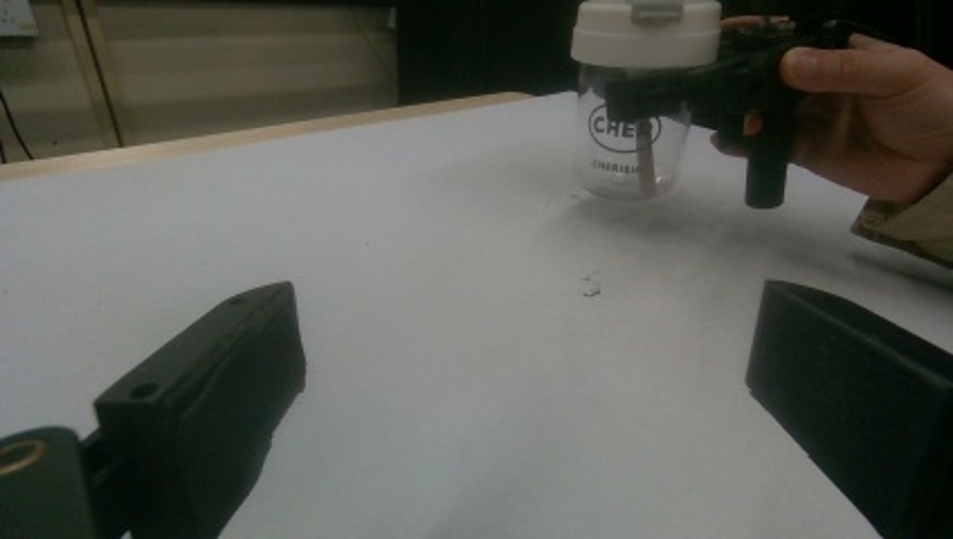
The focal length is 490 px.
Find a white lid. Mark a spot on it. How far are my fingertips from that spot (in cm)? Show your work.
Where the fingertips would meet: pixel (518, 302), depth ≈ 11.4 cm
White lid: pixel (616, 41), depth ≈ 26.7 cm
Ahead = object depth - fingertip depth = 26.7 - 11.4 = 15.3 cm
Right of the fingertips ≈ 6.7 cm
Down from the fingertips ≈ -13.3 cm
Total distance = sqrt(ahead^2 + right^2 + down^2) = sqrt(15.3^2 + 6.7^2 + (-13.3)^2) = 21.4 cm
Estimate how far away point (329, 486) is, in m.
0.16
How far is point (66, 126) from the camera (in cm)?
120.8
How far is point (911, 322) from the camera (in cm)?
27.2
